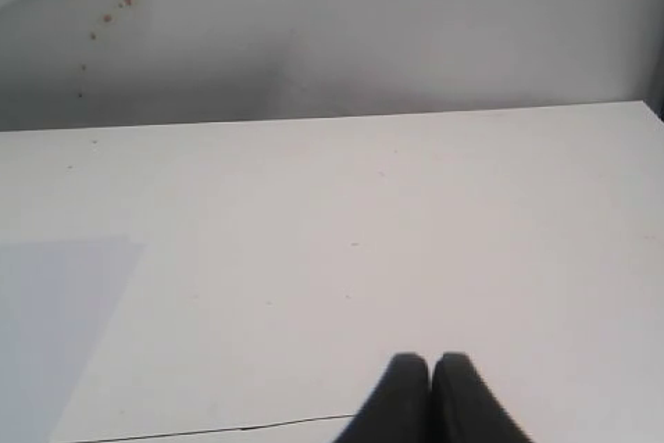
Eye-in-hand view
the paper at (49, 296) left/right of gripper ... left
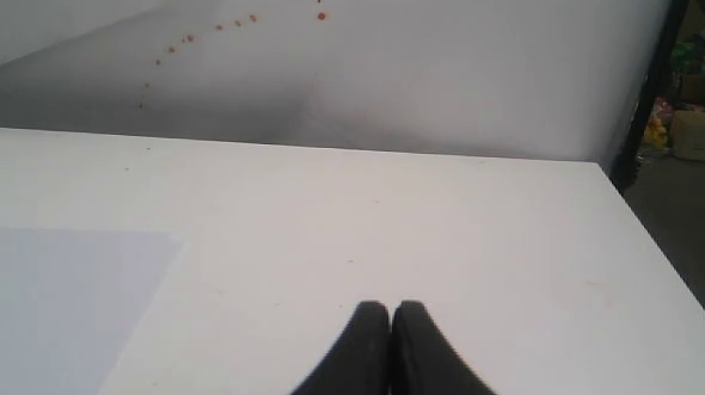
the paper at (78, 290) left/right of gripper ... left
